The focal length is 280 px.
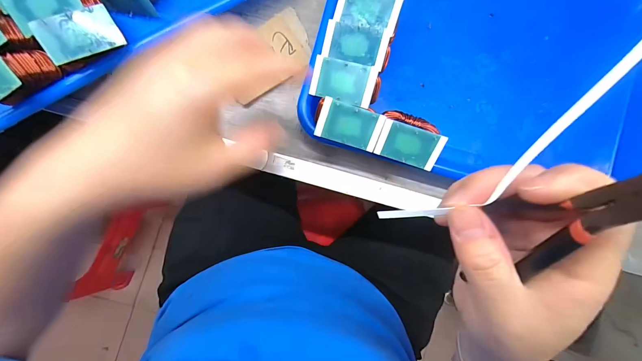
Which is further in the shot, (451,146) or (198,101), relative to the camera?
(451,146)

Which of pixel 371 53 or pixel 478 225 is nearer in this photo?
pixel 478 225

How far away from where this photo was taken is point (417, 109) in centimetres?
27.3

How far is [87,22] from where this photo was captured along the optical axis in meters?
0.205

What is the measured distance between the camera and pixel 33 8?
0.204 metres

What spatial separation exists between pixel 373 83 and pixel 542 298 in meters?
0.163

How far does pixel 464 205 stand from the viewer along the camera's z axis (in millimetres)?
132

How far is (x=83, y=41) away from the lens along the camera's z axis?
204 mm

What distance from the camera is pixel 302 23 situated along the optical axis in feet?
0.887

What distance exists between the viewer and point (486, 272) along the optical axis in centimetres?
12.3

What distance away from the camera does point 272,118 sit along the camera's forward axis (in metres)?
0.265

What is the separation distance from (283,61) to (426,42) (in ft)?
0.467

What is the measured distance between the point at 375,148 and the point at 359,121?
1.04 inches

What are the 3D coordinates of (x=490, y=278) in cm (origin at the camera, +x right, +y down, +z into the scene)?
(7.5, 4.3, 12.3)

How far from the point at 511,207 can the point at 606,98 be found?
258mm

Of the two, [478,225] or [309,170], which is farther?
[309,170]

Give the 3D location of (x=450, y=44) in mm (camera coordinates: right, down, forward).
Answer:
(130, -136, 277)

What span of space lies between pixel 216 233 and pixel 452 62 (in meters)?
0.329

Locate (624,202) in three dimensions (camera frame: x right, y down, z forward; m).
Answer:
(0.099, 0.007, 0.091)

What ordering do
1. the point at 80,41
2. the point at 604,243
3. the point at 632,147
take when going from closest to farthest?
the point at 604,243 < the point at 80,41 < the point at 632,147

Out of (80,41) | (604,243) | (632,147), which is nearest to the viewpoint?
(604,243)

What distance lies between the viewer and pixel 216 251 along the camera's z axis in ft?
1.161

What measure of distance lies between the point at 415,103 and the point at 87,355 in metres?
0.727
